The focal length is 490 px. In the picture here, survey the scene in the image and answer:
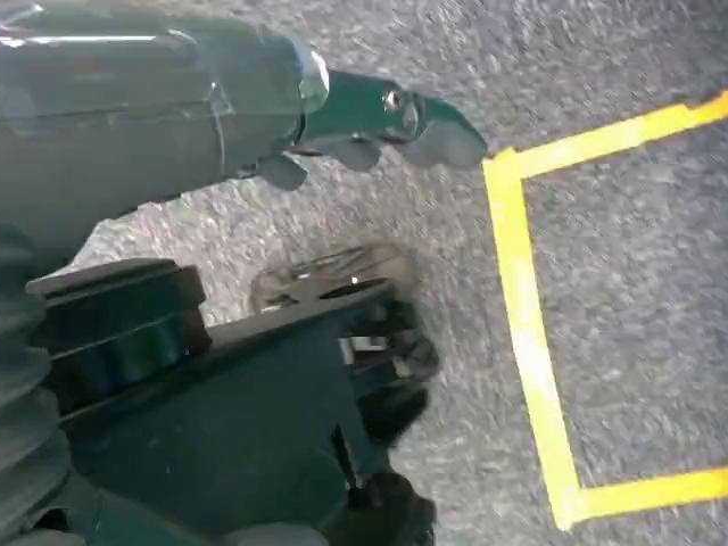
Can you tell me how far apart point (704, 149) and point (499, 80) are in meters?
0.16

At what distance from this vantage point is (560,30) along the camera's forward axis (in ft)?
1.21

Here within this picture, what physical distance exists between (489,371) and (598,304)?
10.8 centimetres

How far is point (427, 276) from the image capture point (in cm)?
42.5

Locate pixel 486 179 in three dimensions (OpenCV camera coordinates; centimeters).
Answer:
(10.1, -7.8, 40.0)

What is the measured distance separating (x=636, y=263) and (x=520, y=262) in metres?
0.09

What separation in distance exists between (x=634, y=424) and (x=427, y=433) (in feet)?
0.58

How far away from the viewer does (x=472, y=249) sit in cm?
41.2

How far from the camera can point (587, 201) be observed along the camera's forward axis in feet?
1.26

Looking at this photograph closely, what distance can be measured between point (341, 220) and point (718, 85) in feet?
1.02

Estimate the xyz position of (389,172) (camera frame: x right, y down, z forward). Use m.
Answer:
(0.022, -0.086, 0.419)

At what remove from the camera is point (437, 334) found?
0.43 metres

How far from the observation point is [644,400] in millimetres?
397

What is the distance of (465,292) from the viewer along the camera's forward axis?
1.373ft

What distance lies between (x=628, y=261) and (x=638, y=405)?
0.406 ft

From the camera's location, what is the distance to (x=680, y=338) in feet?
1.25

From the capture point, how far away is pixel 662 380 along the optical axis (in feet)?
1.28

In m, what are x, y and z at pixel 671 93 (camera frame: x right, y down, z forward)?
(0.233, -0.136, 0.358)
